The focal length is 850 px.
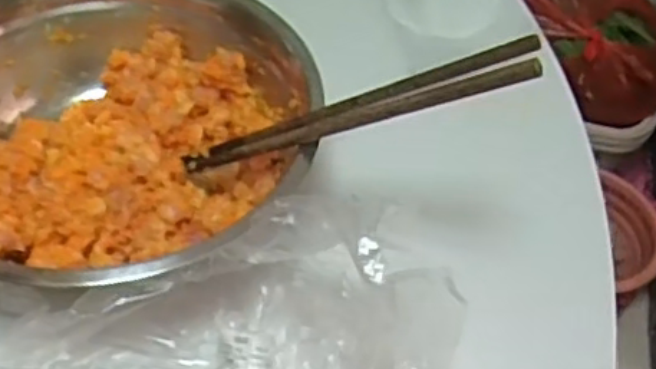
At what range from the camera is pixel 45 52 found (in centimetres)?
52.6

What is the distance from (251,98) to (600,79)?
0.947m

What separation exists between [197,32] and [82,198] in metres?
0.140

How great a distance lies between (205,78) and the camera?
1.690ft

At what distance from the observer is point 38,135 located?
1.523ft

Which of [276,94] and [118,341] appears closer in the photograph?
[118,341]

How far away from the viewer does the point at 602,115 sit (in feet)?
4.413

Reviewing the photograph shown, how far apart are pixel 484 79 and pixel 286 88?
150 millimetres

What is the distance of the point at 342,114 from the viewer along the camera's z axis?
0.425 meters

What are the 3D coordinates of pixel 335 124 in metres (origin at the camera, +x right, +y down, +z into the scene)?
(0.004, -0.030, 0.429)

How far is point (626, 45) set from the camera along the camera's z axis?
1298mm

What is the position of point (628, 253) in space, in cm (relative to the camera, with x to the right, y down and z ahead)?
(49.5, 11.4, 139.0)

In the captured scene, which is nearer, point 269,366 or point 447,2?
point 269,366

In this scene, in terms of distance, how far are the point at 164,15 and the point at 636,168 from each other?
121.0 cm

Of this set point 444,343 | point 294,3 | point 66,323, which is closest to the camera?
point 444,343

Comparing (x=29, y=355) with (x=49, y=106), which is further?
(x=49, y=106)

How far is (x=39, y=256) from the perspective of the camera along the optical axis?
45.1 centimetres

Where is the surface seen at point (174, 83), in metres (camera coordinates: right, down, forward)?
(-0.092, -0.060, 0.511)

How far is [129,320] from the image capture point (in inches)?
17.28

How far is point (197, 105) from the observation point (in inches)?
20.22

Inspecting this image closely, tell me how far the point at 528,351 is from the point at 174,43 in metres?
0.282

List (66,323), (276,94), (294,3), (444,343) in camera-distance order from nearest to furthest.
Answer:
(444,343), (66,323), (276,94), (294,3)

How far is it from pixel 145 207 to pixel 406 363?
17.2 cm
